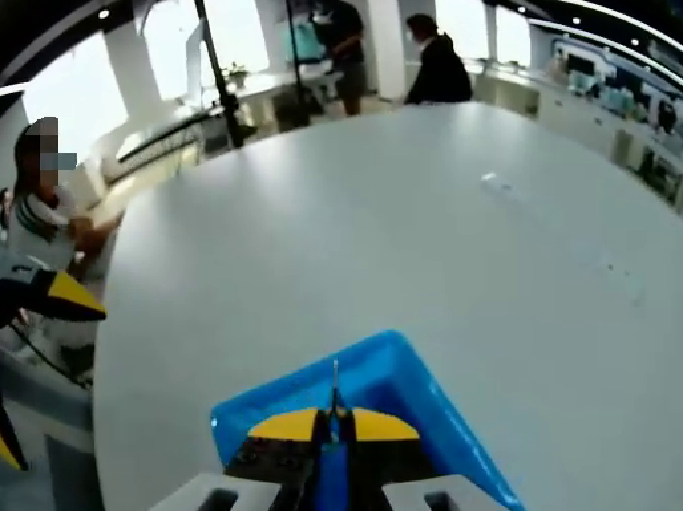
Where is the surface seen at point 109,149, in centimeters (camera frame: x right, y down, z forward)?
(-319.8, -155.6, 273.4)

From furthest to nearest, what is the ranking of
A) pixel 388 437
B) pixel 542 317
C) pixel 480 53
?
pixel 480 53
pixel 542 317
pixel 388 437

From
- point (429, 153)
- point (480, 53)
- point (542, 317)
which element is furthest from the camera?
point (480, 53)

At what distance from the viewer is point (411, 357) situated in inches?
5.73

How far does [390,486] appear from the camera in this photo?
4.9cm

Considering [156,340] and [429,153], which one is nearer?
[156,340]

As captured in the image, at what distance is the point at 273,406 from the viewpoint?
0.146m

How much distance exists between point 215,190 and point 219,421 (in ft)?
1.383

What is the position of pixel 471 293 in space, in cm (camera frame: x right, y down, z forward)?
(12.0, 3.4, 24.0)

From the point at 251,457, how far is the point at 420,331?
18.2 centimetres

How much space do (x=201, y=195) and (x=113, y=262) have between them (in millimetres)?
195

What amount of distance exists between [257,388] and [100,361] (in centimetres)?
23.2

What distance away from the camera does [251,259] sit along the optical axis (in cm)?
30.5

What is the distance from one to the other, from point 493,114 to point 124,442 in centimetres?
106.2

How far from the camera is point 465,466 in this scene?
0.111 metres

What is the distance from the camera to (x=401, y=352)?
6.09 inches

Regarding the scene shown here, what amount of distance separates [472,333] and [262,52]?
413.4cm

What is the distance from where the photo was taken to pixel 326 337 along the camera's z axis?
8.76 inches

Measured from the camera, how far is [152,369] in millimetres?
205

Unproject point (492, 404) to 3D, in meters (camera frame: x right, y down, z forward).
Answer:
(0.111, 0.106, 0.163)

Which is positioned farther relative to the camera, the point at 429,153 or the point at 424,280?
the point at 429,153

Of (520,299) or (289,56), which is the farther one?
(289,56)

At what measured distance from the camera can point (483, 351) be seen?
196 mm
